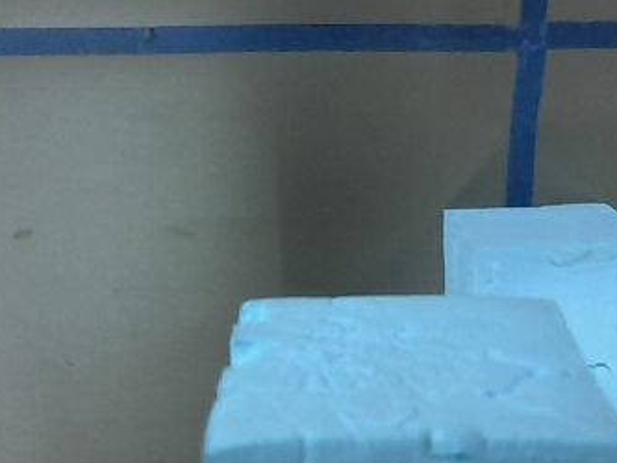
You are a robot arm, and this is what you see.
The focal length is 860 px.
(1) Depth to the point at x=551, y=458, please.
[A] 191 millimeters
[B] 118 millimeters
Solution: [B]
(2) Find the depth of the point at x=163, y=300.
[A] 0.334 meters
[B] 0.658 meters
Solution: [A]
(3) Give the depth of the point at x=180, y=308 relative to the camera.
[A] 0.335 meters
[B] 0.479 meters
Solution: [A]
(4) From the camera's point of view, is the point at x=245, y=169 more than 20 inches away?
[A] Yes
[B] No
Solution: [B]
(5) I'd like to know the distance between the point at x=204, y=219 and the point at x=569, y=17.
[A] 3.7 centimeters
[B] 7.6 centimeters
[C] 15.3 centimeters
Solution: [C]
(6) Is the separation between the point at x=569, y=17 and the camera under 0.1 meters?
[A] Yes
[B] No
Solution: [B]
